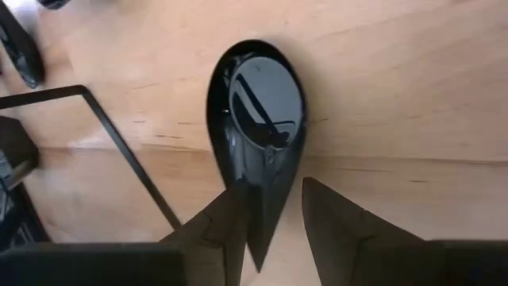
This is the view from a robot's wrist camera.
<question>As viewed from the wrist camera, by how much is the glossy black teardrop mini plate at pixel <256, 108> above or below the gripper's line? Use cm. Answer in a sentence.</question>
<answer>Go 3.3 cm up.</answer>
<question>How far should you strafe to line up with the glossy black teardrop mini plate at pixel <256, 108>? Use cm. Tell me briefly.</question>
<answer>Around 0.9 cm to the left.</answer>
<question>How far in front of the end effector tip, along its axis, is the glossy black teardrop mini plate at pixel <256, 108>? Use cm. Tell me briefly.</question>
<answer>0.6 cm along the approach axis.</answer>
